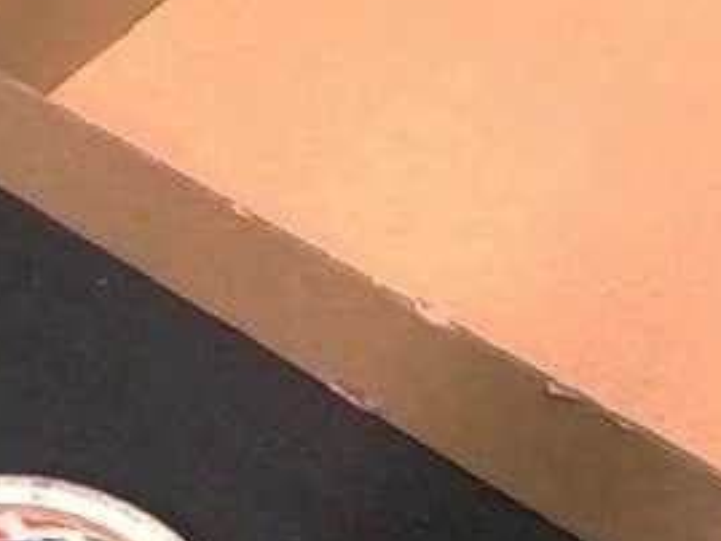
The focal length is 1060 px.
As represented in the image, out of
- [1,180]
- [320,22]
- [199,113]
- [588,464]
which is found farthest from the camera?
[320,22]

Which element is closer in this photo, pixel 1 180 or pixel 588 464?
pixel 588 464

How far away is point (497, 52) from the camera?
30.2 cm

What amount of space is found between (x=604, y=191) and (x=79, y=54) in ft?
0.450

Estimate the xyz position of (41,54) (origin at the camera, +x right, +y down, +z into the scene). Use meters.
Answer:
(-0.079, -0.054, 0.259)

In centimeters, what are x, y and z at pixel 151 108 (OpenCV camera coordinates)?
(-5.4, -4.2, 27.0)

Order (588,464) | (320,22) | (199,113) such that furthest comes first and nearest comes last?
(320,22), (199,113), (588,464)

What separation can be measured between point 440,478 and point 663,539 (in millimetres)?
42

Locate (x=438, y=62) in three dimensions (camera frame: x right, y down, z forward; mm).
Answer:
(20, -56, 297)

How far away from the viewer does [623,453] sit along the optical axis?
0.605 ft

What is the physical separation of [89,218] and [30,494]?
0.223ft

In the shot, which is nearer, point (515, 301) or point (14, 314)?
point (14, 314)

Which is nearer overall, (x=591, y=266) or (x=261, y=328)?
(x=261, y=328)

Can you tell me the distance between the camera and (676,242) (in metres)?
0.263

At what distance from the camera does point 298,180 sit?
0.854ft

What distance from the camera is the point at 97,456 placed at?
0.665ft

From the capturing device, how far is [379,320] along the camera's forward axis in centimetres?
19.8

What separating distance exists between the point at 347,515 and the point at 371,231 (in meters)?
0.075

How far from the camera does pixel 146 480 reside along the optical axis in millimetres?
201

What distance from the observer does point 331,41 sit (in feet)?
0.972

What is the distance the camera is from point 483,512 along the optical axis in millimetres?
207

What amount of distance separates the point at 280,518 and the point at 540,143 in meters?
0.128

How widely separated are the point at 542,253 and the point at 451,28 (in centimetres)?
8.4
